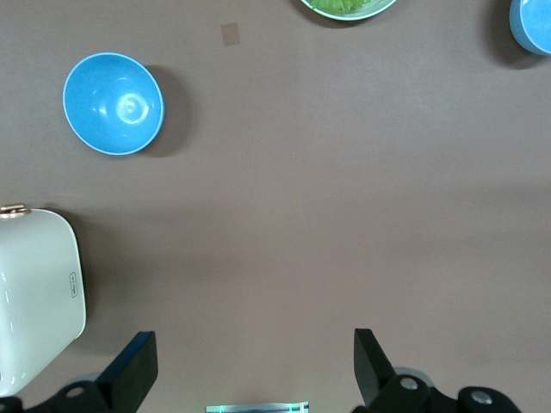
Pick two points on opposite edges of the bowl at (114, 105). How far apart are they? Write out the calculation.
Physical size ≈ 13.5 cm
Edge pixels: (113, 52), (113, 154)
Apparent size = 154 − 52 = 102 px
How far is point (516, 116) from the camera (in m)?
0.519
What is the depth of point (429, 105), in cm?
51.2
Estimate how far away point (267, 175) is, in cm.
52.9
